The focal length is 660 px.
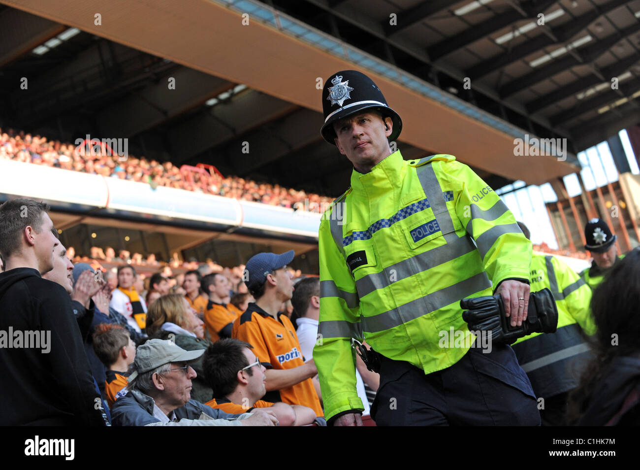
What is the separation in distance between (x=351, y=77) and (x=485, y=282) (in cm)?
85

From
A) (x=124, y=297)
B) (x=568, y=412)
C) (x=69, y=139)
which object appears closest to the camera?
(x=568, y=412)

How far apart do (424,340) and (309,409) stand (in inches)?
60.4

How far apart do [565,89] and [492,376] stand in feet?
78.9

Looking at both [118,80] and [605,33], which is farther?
[605,33]

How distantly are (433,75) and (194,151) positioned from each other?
25.7ft

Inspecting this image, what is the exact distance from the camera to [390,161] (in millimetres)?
2264

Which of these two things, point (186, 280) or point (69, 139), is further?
point (69, 139)

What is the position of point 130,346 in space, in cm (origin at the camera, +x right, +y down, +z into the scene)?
(-116, 68, 405)

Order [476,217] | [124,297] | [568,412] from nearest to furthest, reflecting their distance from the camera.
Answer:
1. [568,412]
2. [476,217]
3. [124,297]

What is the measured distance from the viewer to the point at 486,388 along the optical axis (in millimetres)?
2010

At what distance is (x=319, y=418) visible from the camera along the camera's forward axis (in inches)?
139

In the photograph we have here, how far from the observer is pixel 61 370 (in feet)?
6.87

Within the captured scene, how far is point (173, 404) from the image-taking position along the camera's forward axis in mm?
3016

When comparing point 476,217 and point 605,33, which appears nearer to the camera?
point 476,217

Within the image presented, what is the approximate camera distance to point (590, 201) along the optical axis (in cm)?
2898

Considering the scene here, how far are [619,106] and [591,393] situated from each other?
28.1 metres

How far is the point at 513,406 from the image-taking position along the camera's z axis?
200cm

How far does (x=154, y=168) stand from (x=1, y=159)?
169 inches

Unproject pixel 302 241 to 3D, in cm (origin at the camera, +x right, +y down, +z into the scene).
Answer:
(-47, 16, 1727)

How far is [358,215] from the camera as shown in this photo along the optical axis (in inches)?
91.4

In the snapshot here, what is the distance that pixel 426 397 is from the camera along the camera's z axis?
2.03 metres

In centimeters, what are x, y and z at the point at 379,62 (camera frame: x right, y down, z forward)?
(141, -407, 1563)
